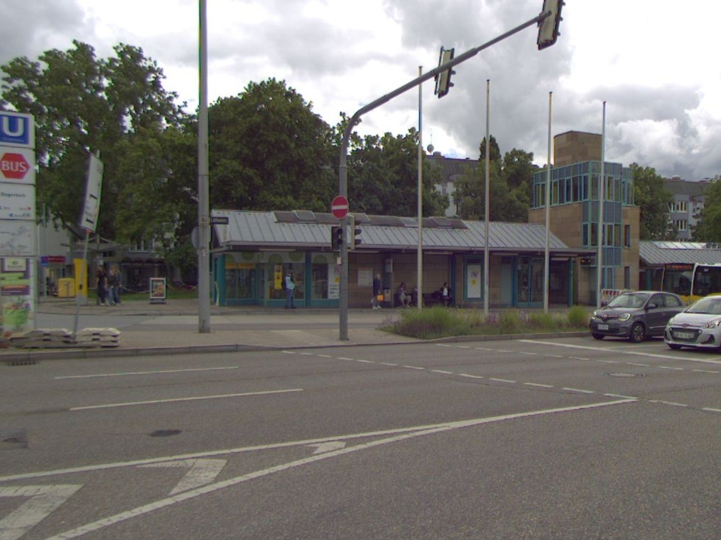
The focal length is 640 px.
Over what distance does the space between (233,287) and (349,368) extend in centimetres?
2168

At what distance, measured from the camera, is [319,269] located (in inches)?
1255

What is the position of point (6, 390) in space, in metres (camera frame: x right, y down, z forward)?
(-4.40, 1.47, 8.52)

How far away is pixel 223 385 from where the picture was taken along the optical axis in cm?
892

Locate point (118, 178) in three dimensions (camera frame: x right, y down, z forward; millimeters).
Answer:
(-20111, -7379, 56383)

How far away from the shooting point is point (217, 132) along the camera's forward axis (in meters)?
53.6

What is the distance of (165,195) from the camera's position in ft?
166

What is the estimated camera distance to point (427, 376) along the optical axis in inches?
391

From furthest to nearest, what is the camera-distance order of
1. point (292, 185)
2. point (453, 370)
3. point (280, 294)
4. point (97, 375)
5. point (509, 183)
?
point (509, 183), point (292, 185), point (280, 294), point (453, 370), point (97, 375)

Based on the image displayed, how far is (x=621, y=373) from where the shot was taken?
10321mm

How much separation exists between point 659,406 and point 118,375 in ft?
24.8

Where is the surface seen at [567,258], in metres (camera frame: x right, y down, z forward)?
(12.25, -0.64, 36.93)

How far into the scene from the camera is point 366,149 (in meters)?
55.7

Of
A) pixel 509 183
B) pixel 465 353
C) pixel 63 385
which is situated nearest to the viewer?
pixel 63 385

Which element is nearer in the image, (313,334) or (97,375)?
(97,375)

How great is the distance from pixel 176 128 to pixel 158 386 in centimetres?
4686

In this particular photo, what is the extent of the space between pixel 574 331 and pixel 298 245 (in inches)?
582

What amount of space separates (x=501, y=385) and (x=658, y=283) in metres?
33.5

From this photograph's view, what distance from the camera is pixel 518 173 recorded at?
64.4 meters

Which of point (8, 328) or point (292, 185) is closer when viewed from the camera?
point (8, 328)

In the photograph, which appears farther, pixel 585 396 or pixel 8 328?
pixel 8 328

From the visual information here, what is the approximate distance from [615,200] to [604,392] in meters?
34.2

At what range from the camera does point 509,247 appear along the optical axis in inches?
1303
